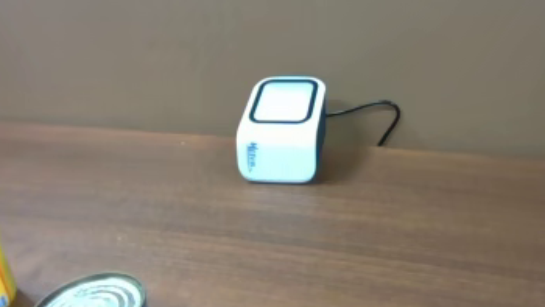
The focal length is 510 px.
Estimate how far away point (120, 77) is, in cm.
71.8
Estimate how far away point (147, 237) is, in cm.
47.5
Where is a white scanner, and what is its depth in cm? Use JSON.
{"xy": [281, 130], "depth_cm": 54.7}
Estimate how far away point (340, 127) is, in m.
0.67
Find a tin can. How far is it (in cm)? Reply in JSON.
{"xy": [100, 301], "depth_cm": 34.5}
